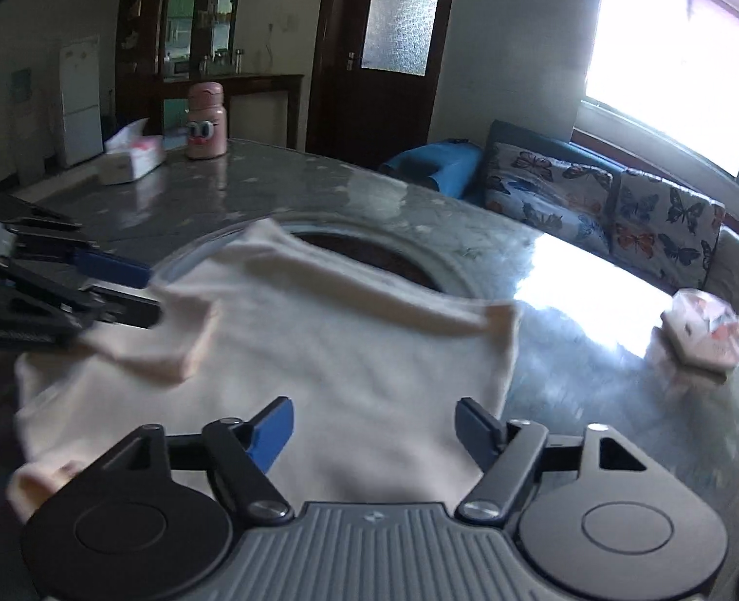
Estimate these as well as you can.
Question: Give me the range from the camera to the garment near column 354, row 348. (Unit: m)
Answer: 0.260 meters.

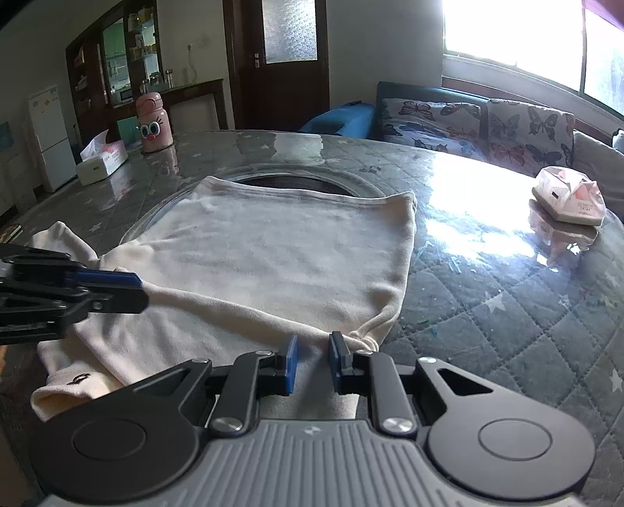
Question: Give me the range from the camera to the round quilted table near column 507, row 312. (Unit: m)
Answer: 0.193 meters.

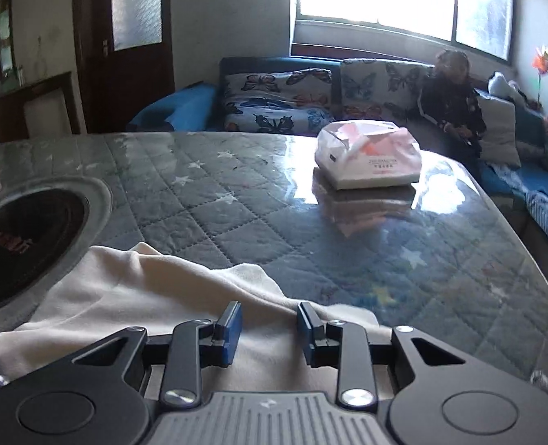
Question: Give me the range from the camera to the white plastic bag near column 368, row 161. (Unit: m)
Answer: 0.330 meters.

